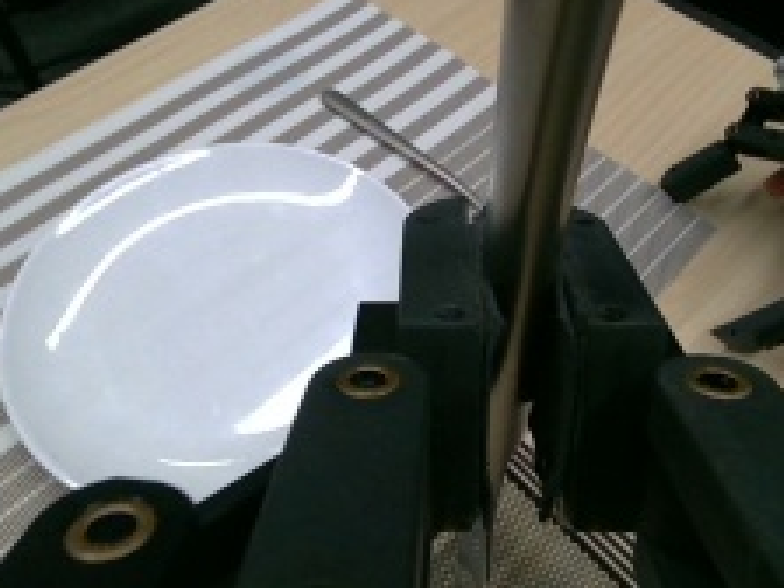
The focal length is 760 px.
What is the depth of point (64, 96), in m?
0.453
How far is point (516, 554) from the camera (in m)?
0.303
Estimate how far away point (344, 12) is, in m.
0.512
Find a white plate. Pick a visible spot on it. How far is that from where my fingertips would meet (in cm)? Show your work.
Where the fingertips would meet: at (502, 278), depth ≈ 11.4 cm
White plate: at (194, 288), depth ≈ 36.7 cm
Ahead = object depth − fingertip depth = 36.7 − 11.4 = 25.3 cm
Right of the fingertips ≈ -12.7 cm
Down from the fingertips ≈ 2.2 cm
Distance = √(ahead² + right² + down²) = √(25.3² + (-12.7)² + 2.2²) = 28.4 cm
